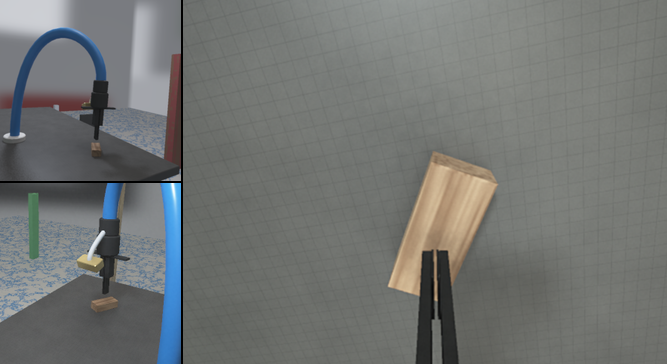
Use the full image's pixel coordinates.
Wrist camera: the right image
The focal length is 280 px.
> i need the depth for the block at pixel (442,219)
Roughly 140 millimetres.
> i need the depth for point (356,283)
Roughly 187 millimetres.
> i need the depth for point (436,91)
Roughly 143 millimetres.
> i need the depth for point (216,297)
Roughly 199 millimetres.
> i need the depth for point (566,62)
Roughly 135 millimetres.
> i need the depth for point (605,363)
Roughly 199 millimetres.
